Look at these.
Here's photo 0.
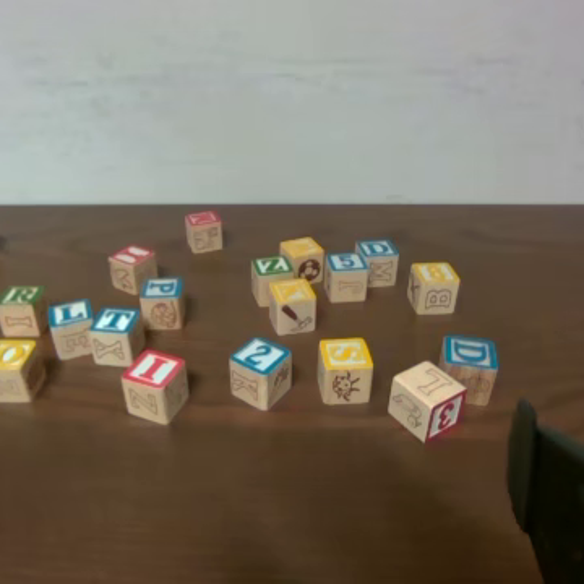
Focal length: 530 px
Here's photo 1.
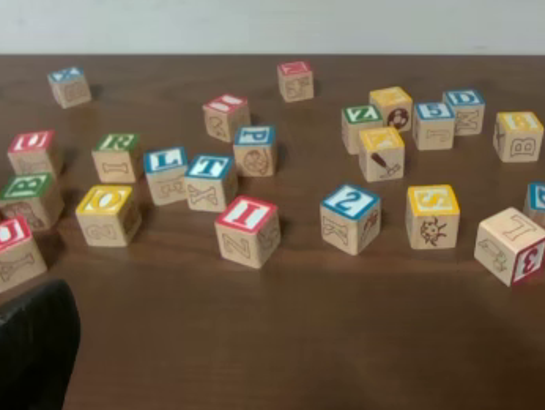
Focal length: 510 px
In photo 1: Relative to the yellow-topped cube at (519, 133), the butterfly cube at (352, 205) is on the left in the image.
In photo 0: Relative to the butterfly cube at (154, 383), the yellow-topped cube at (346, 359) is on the right in the image.
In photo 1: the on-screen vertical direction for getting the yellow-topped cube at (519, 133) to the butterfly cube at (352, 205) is down
